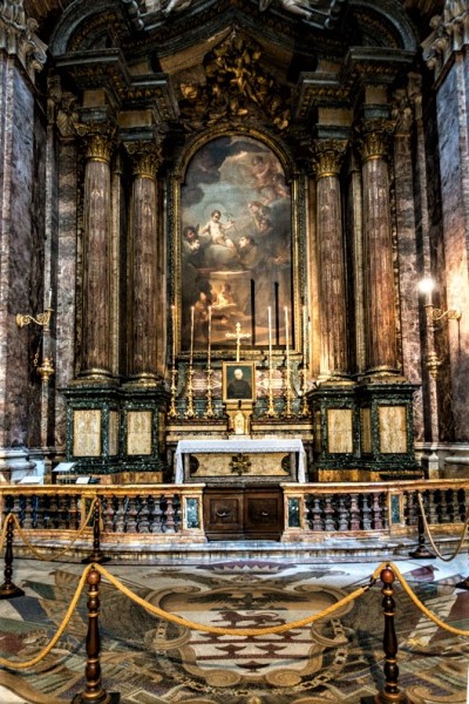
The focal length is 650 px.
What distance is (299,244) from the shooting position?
13352 millimetres

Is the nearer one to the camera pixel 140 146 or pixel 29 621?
pixel 29 621

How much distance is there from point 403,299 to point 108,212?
575 cm

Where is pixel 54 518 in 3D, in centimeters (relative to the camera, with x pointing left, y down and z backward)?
(237, 219, -862)

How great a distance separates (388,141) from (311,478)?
6.57 meters

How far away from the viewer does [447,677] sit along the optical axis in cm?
411

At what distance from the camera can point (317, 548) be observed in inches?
301

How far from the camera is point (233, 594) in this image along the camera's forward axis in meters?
6.11

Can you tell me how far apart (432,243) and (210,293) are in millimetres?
4365

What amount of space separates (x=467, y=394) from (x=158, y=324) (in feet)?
19.7

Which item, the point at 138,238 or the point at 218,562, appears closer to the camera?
the point at 218,562

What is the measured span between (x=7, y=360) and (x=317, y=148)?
7.06 metres

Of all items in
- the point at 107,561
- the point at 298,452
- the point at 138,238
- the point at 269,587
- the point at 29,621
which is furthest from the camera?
the point at 138,238

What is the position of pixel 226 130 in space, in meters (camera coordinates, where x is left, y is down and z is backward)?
(0.16, -4.66, -13.78)

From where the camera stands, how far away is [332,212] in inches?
493

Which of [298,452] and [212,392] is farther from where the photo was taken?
[212,392]

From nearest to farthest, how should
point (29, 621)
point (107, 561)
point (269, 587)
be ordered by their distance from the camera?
point (29, 621)
point (269, 587)
point (107, 561)

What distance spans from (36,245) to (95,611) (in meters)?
8.79

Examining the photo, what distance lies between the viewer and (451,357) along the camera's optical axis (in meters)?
10.9

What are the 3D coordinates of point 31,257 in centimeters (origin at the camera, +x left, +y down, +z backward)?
(348, -161, -1117)

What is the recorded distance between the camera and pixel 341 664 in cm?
434

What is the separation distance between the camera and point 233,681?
412 cm

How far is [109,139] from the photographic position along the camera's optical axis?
39.6 feet
